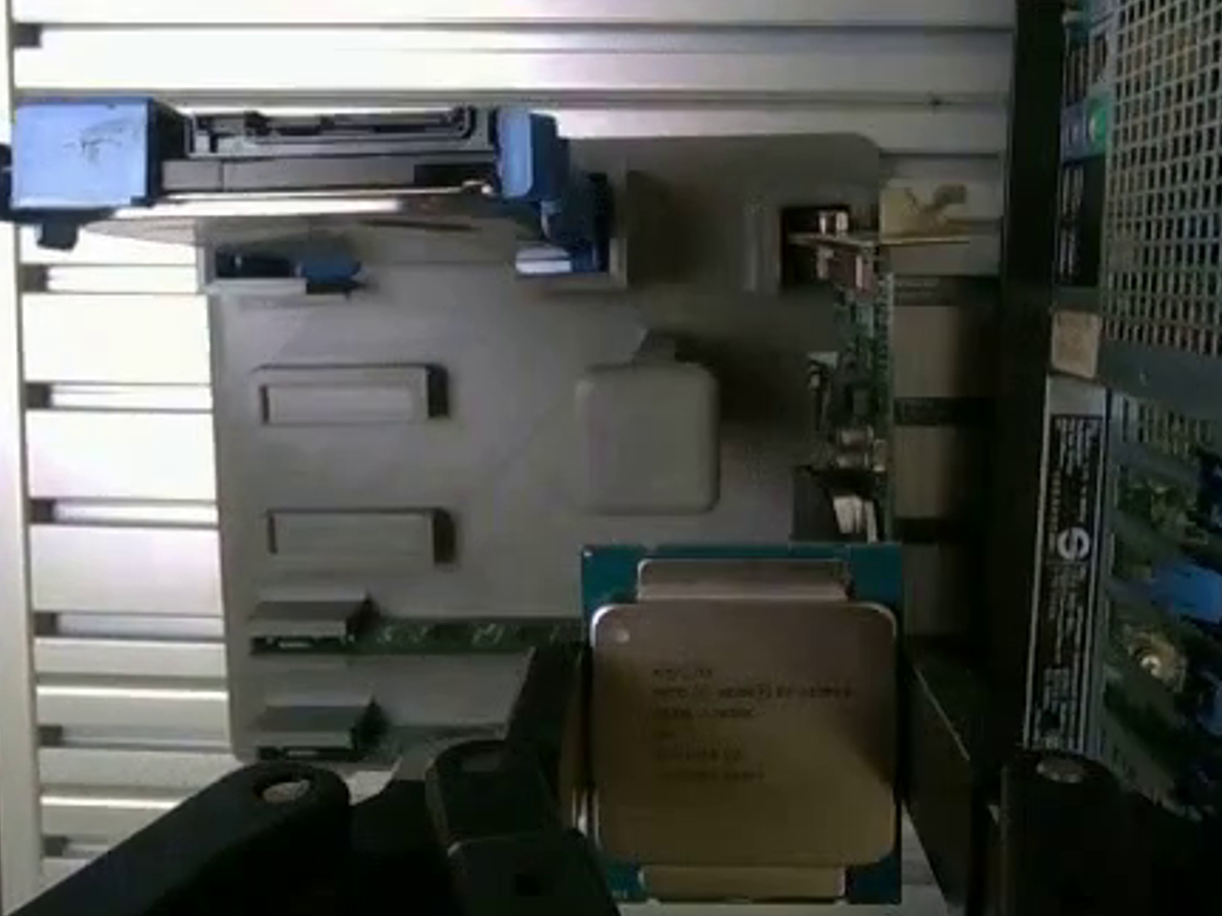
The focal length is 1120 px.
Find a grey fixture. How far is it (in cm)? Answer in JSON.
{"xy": [455, 381], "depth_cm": 36.1}
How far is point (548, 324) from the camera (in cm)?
35.9
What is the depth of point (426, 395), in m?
0.352
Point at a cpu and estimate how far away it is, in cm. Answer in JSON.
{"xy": [747, 738], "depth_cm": 13.6}
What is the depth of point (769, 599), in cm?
13.7
